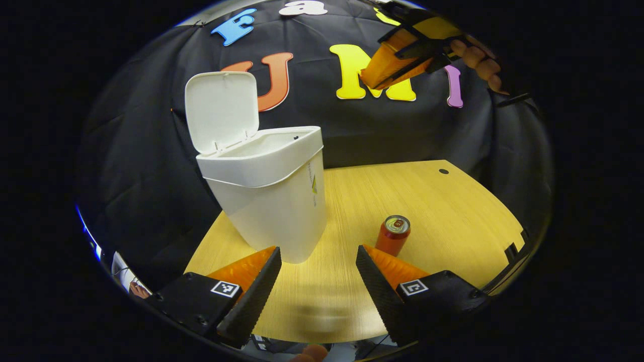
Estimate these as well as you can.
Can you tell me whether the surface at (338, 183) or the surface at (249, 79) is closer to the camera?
The surface at (249, 79) is nearer the lens.

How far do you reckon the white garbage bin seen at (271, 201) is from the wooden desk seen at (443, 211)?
Around 49.8cm, point to point.

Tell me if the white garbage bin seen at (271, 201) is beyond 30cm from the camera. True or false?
False

